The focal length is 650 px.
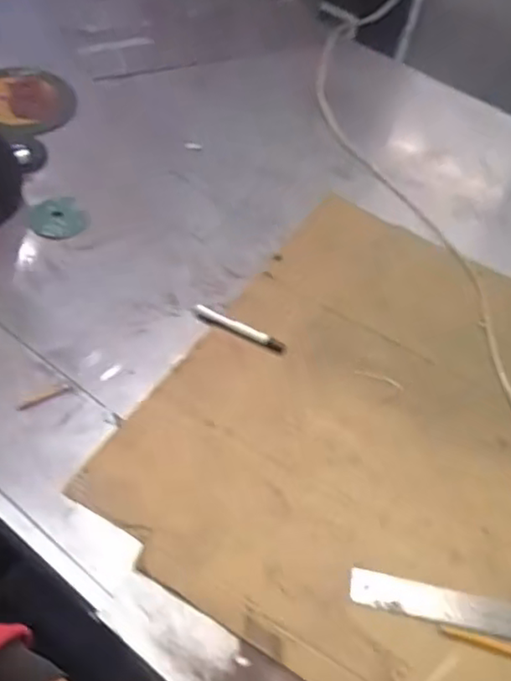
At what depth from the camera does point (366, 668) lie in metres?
0.658

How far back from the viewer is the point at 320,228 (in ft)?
3.657

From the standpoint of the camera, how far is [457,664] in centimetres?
67.1

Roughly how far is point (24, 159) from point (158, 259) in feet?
1.056

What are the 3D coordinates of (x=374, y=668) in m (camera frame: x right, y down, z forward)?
(0.125, 0.344, 0.659)

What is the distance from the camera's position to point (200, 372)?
0.892m

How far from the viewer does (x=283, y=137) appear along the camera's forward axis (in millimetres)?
1213

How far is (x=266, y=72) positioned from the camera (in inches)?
52.31

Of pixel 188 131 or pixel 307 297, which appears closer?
pixel 307 297

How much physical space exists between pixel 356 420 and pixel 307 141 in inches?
22.26

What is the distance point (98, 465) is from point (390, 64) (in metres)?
1.166

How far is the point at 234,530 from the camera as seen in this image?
2.436ft

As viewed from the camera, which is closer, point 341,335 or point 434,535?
point 434,535

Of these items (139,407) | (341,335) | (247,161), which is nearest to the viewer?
(139,407)

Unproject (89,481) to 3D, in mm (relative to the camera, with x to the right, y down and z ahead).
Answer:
(-202, 170, 766)

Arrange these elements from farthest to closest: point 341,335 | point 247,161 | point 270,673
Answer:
point 247,161 > point 341,335 > point 270,673

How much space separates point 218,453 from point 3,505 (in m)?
0.268

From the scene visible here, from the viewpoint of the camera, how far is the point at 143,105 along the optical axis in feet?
4.250

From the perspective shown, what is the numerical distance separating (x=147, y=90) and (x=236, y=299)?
57.8cm

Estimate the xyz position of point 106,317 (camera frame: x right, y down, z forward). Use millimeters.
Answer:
(-217, -31, 951)

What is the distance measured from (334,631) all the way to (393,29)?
1463 mm

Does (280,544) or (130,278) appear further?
(130,278)

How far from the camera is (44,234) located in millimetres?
1048
